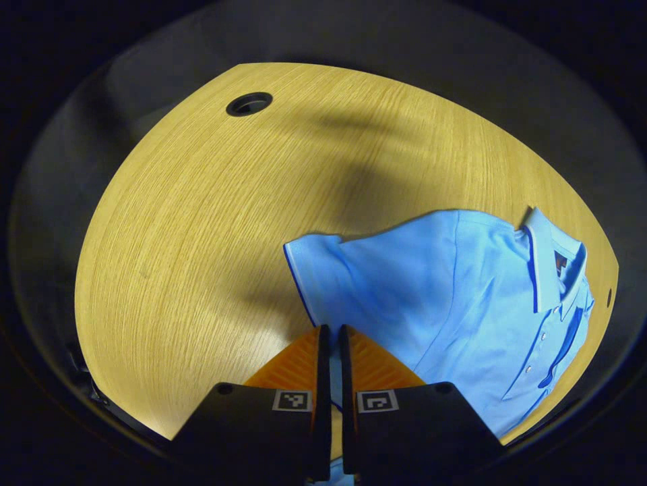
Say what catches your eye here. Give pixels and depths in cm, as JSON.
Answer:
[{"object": "light blue polo shirt", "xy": [455, 297], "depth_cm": 14.4}, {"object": "wooden table", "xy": [193, 236], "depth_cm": 16.8}]

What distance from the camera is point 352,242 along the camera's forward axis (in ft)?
0.523

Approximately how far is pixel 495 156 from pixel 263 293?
0.303 metres

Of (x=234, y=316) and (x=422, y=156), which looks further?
(x=422, y=156)

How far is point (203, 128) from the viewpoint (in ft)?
0.636

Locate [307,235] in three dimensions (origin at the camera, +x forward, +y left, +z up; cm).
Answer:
(16.1, 1.2, 0.6)

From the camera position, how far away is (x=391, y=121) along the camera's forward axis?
0.609 ft

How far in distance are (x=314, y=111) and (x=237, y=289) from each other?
0.698 ft

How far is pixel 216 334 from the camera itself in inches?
5.97

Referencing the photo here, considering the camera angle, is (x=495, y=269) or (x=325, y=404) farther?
(x=495, y=269)

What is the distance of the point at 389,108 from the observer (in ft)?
0.624

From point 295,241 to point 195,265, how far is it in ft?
0.307

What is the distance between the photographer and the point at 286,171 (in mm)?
176

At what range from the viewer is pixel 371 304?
0.491ft

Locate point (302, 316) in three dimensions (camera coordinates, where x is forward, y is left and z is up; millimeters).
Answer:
(153, 16, -62)

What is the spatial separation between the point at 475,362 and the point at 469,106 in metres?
0.355

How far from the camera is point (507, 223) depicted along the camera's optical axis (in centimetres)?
15.0

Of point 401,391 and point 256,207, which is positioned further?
point 256,207
